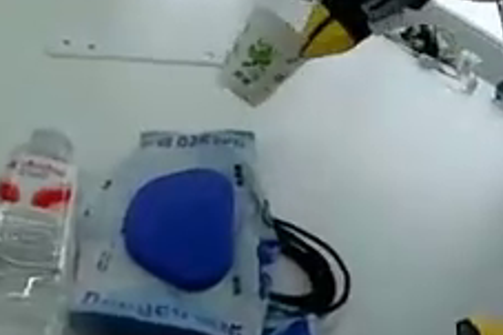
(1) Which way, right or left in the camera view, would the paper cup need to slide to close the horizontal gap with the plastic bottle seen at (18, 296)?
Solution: left
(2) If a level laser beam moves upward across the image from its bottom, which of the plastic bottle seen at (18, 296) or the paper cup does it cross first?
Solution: the plastic bottle
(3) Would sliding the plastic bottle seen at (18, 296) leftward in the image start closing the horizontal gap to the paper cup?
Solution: no
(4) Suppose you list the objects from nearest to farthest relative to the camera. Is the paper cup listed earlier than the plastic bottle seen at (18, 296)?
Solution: no
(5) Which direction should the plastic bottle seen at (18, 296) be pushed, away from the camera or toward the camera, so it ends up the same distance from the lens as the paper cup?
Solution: away from the camera
